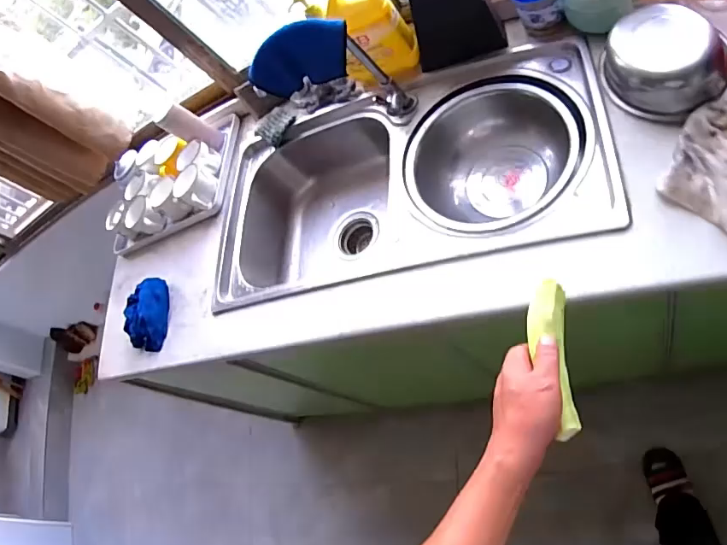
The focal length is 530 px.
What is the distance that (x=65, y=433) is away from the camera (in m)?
2.537

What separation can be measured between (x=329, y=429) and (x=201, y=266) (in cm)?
84.0

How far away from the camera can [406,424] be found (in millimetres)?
1550

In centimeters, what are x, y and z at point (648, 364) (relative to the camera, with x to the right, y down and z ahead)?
(62.4, 19.1, 102.2)

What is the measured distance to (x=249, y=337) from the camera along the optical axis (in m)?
0.910

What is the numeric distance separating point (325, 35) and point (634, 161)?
49.3 cm

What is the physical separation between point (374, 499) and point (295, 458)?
0.359 metres

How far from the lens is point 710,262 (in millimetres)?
561

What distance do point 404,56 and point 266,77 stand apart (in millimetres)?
268

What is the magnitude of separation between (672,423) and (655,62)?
2.907 feet

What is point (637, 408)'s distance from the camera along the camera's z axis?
1.067 meters

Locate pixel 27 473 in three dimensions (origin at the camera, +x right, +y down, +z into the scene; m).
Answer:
(-1.946, 0.998, 2.354)

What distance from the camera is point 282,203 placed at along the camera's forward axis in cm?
115.3

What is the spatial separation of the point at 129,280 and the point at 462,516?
43.05 inches

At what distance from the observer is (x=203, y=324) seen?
3.252 feet

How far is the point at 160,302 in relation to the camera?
104.3 cm

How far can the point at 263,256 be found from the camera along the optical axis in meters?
1.100

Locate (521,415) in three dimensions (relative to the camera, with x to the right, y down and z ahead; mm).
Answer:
(136, 124, 429)
